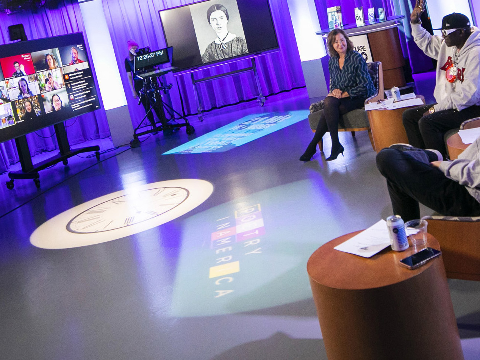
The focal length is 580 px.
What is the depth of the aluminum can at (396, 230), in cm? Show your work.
Edge pixels: (393, 215), (401, 250)
True size ≈ 12.5 cm
Size in pixels = √((401 - 393)² + (250 - 215)²) = 36 px
Depth = focal length · true size / size in pixels = 580 · 12.5 / 36 = 201.4 cm
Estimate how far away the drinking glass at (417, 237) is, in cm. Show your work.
Edge pixels: (416, 219), (416, 252)
True size ≈ 11.2 cm
Size in pixels = 252 - 219 = 33 px
Depth = focal length · true size / size in pixels = 580 · 11.2 / 33 = 196.8 cm
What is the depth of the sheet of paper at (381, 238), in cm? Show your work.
Edge pixels: (334, 249), (417, 230)
True size ≈ 31.0 cm
Size in pixels = √((417 - 334)² + (249 - 230)²) = 85 px
Depth = focal length · true size / size in pixels = 580 · 31.0 / 85 = 211.5 cm
